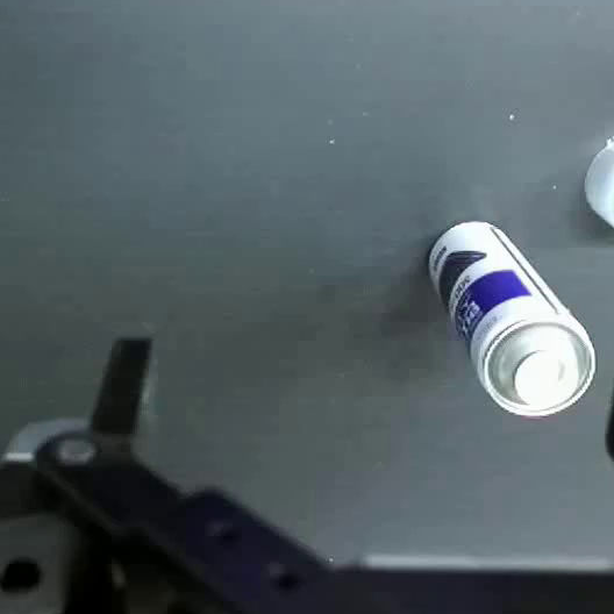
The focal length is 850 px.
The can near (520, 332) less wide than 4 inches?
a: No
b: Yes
b: Yes
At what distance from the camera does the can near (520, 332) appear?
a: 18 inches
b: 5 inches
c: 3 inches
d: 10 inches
a: 18 inches
